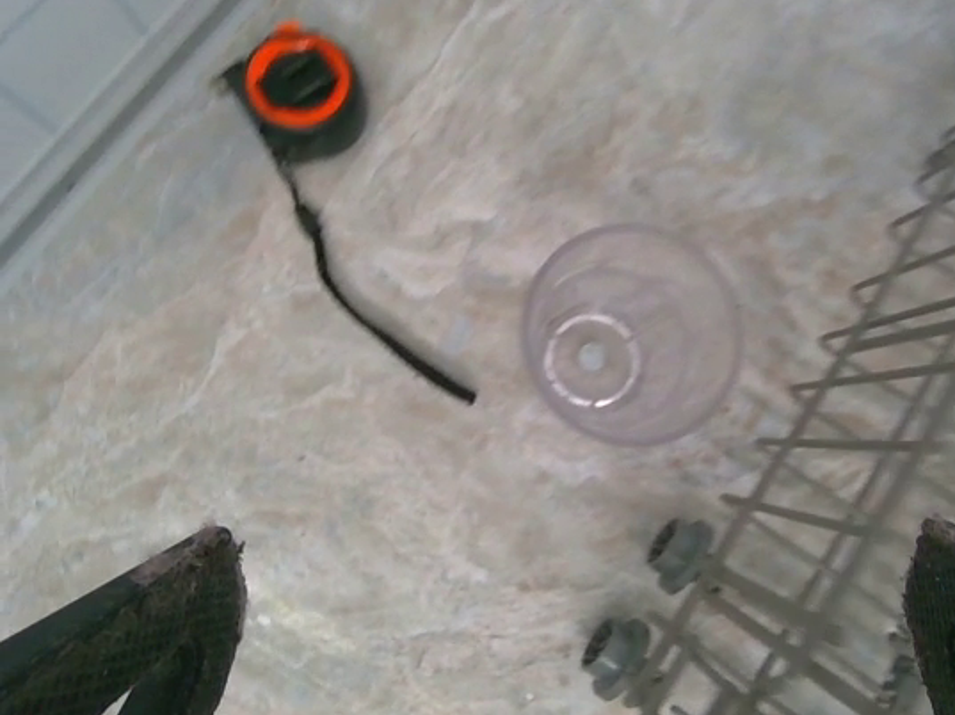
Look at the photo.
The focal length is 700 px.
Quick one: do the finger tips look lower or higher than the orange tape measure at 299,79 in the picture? lower
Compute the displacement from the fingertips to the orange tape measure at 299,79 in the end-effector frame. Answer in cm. 12.3 centimetres left, 2.7 centimetres up, 25.7 centimetres forward
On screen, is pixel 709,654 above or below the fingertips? below
